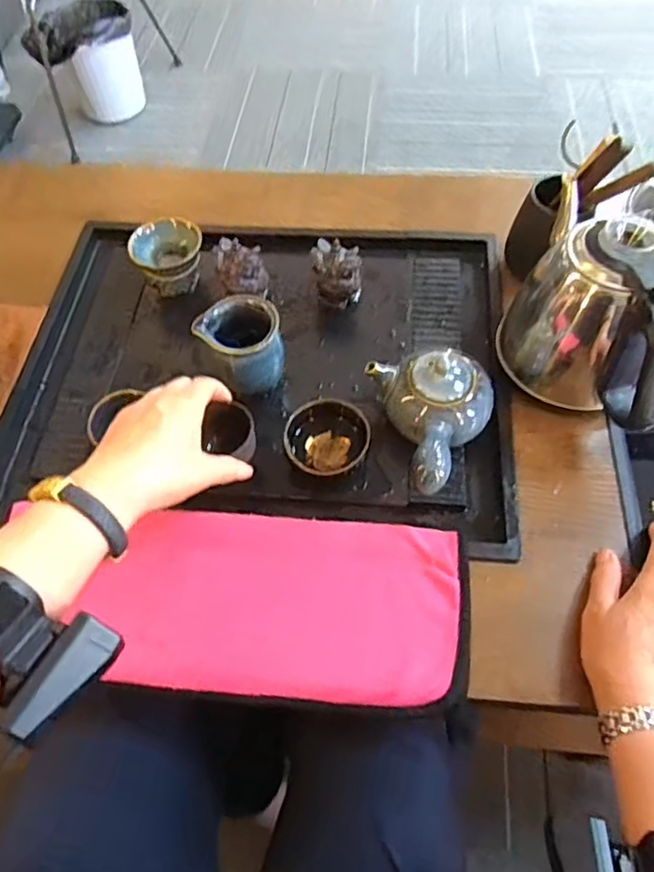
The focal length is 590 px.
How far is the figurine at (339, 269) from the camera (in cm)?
61.2
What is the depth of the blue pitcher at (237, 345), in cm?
55.6
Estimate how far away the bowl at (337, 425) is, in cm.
52.5
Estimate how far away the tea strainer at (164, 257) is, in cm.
63.7
